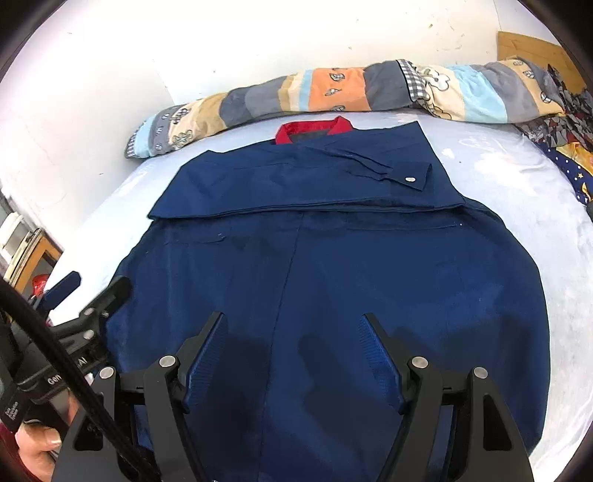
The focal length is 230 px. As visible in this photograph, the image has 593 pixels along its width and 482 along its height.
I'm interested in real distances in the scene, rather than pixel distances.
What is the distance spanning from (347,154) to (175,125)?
0.757 meters

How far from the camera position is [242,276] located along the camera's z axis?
0.219 meters

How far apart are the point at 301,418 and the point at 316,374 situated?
0.035m

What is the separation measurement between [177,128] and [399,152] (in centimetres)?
79.8

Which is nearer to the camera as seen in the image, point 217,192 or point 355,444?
point 355,444

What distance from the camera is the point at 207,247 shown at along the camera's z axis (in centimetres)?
26.8

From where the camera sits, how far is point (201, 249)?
269 mm

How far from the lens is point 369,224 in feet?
0.727

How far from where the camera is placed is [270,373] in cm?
15.3

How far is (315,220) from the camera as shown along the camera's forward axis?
0.246m

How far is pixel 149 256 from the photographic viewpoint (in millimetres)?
295

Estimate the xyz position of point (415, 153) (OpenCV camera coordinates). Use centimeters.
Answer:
(18.1, -15.5, 28.5)

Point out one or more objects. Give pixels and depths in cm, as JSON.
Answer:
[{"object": "silver snap", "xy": [410, 178], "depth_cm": 25.4}]

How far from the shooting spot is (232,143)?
561mm

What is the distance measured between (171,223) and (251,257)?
0.200 m

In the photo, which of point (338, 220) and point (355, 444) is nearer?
point (355, 444)

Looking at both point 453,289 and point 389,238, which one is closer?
point 453,289

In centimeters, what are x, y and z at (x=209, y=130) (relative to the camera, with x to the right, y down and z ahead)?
(-30.6, -44.8, 68.2)
